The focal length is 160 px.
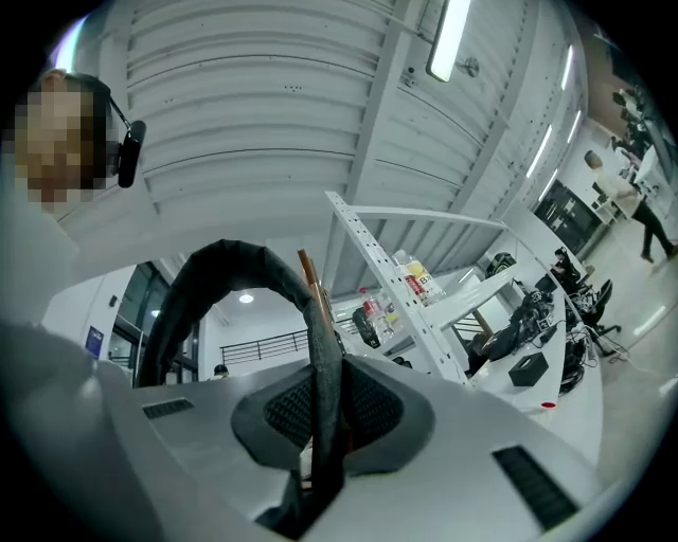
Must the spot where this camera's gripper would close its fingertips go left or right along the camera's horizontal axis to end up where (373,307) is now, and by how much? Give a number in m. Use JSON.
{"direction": "right", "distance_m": 0.129}

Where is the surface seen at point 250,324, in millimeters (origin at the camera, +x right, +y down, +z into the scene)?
(-3124, 1762, 5072)

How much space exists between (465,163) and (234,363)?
7328mm

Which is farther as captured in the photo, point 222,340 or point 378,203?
point 222,340

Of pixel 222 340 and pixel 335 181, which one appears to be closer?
pixel 335 181

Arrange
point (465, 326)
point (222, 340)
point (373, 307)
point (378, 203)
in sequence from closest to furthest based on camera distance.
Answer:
1. point (373, 307)
2. point (378, 203)
3. point (465, 326)
4. point (222, 340)

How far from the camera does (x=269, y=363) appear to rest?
4.580 metres

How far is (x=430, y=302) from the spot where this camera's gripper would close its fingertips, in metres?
0.302

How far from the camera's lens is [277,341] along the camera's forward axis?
16.777 feet

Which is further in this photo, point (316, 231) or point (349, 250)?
point (316, 231)

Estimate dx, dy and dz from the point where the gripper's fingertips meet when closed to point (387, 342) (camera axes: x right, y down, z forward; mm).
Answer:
(143, 142, 321)

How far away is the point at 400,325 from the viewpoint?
411 mm

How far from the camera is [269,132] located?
897 millimetres

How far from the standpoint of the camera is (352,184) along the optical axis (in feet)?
4.602

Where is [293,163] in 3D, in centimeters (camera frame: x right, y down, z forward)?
(-37.7, -91.9, 114.5)

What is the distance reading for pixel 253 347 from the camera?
476.2cm

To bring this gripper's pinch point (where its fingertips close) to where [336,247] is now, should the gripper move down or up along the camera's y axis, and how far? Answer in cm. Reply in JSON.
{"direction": "up", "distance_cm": 16.9}

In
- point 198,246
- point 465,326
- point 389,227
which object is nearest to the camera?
point 389,227

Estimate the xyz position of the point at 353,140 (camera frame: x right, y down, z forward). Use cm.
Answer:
(11.9, -116.6, 114.9)

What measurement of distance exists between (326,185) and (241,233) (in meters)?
0.883

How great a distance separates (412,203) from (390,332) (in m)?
2.055

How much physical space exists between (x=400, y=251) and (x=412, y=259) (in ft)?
0.168

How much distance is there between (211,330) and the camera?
445.9 centimetres

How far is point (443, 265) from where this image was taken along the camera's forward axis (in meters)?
1.237

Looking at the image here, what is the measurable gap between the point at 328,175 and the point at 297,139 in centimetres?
42.2

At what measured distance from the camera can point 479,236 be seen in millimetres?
1109

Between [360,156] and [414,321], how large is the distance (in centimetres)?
145.3
